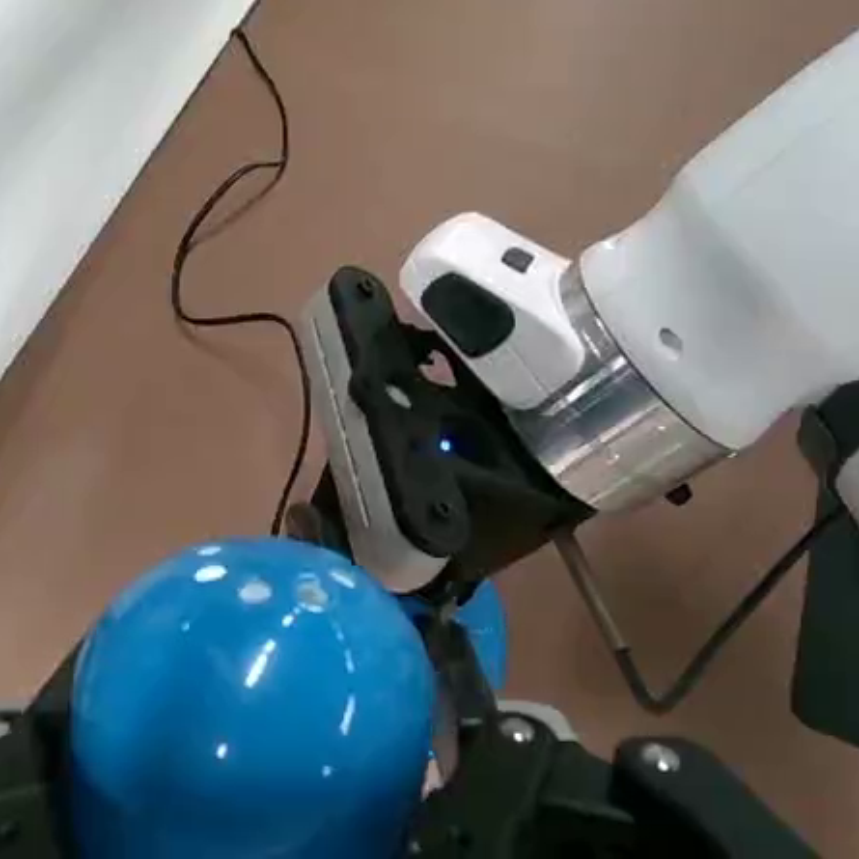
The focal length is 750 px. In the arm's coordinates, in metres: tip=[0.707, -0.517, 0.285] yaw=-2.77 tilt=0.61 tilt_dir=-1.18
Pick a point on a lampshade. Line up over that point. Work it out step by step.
Lampshade: at (253, 695)
Going straight down, the gripper lands at: (284, 649)
Gap right in the picture ≈ -0.001 m
Gap up in the picture ≈ -0.014 m
Picture right, in the arm's axes = (cos(yaw), sin(yaw)) = (cos(-2.77), sin(-2.77)) = (-0.932, -0.363)
Picture up, in the arm's axes = (-sin(yaw), cos(yaw)) = (0.363, -0.932)
Move = gap right × picture right + gap up × picture up = -0.001 × (-0.932, -0.363) + (-0.014) × (0.363, -0.932) = (-0.004, 0.013) m
Target = tip + move = (0.707, -0.517) + (-0.004, 0.013) = (0.703, -0.504) m
Length of the move = √((-0.004)² + 0.013²) = 0.014 m
Already lined up (within 0.02 m)? 0.014 < 0.02, so yes
